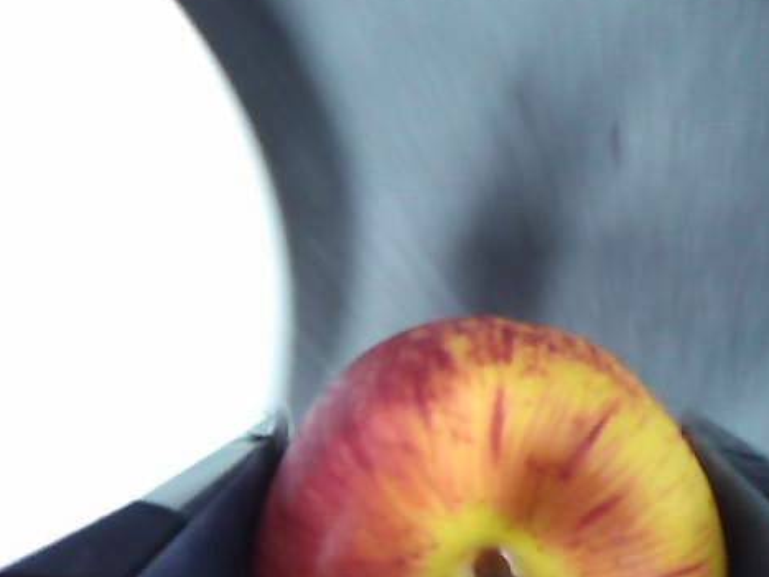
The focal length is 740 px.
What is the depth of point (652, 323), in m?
0.184
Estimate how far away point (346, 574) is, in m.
0.091
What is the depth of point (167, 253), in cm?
17.6
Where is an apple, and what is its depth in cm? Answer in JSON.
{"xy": [483, 472], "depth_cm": 9.2}
